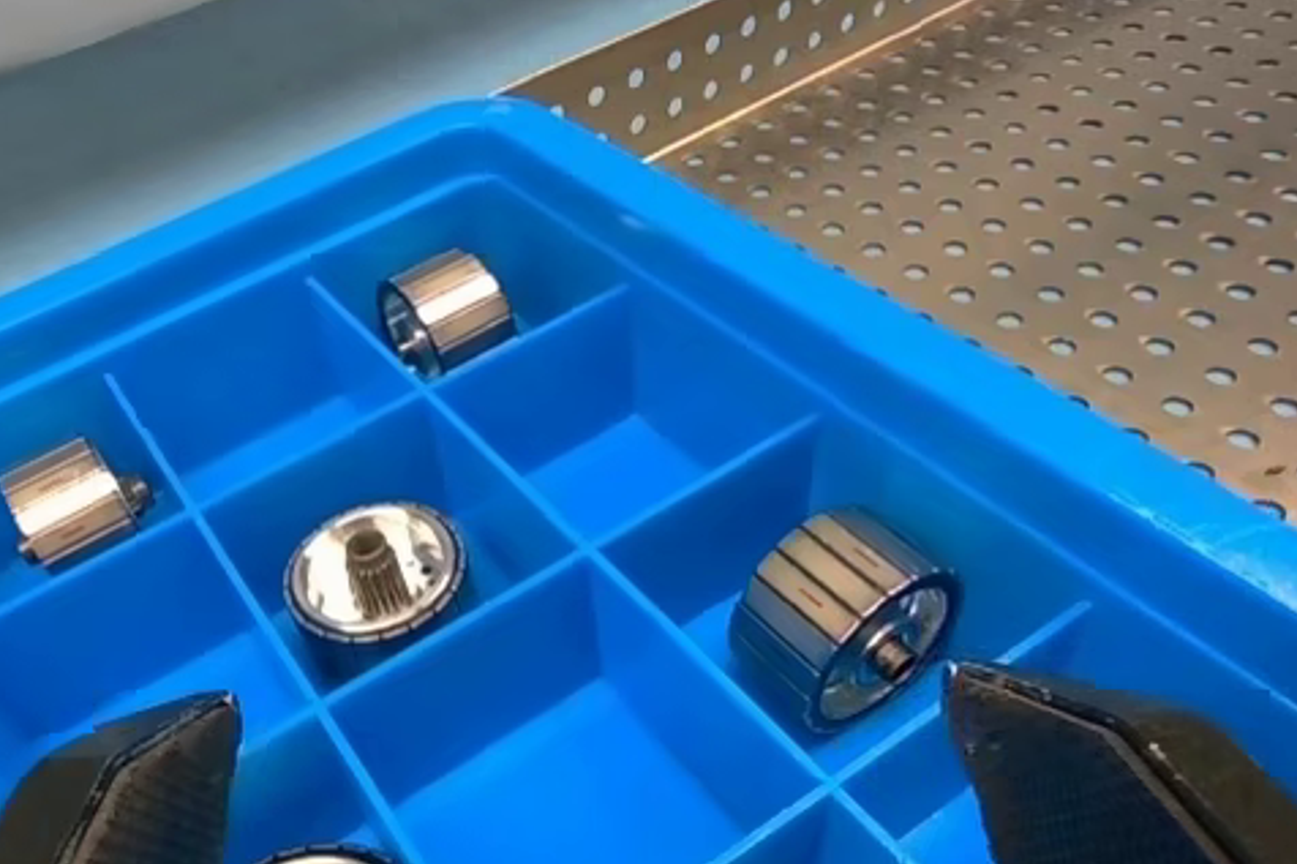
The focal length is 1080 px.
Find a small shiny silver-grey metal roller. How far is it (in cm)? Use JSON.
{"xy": [846, 606], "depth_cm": 17.1}
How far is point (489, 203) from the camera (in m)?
0.27
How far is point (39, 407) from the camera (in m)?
0.23
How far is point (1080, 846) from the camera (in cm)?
8.1
